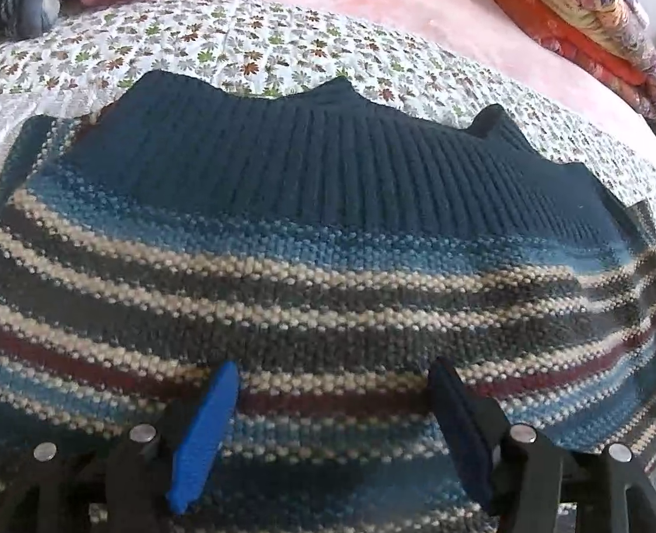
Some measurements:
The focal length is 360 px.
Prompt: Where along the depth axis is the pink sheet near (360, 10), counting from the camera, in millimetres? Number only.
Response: 323

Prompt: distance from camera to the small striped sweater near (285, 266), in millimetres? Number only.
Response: 136

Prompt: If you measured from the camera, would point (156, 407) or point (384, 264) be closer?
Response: point (156, 407)

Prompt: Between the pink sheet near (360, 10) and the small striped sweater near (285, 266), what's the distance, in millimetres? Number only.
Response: 343

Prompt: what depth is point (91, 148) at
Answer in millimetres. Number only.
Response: 134

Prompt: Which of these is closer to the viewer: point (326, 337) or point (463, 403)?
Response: point (463, 403)

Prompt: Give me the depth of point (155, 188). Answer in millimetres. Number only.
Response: 141

